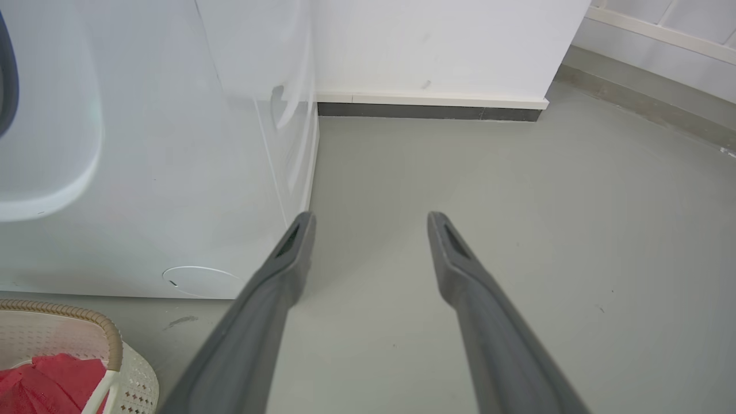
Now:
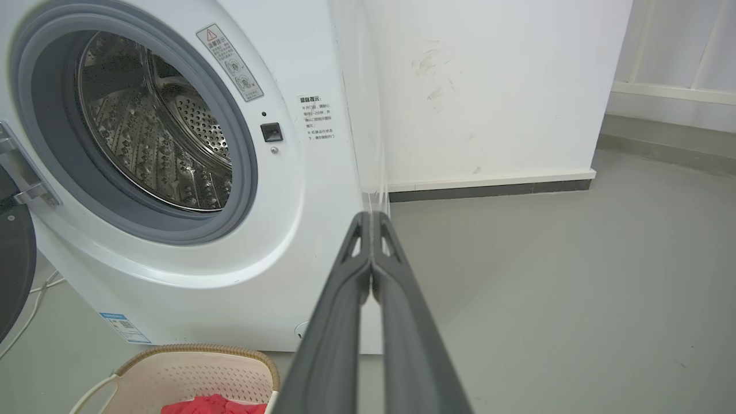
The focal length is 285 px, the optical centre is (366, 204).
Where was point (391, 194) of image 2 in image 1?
[320, 105]
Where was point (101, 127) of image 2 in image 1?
out of view
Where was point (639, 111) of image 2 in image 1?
[599, 44]
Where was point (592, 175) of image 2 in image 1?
[544, 105]
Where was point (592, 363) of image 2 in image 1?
[515, 309]
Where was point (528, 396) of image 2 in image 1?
[445, 346]
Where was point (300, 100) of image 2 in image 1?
out of view
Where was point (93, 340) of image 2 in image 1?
out of view
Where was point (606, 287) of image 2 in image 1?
[539, 229]
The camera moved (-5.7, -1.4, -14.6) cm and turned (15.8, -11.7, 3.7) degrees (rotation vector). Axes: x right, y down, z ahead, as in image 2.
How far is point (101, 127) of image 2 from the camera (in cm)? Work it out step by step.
In image 1: out of view, so can't triangulate
Depth by eye ≈ 56.7 cm
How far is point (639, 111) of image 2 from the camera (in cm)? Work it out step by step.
In image 1: (599, 44)
Lens distortion: too large to triangulate
Depth by eye ≈ 121.3 cm
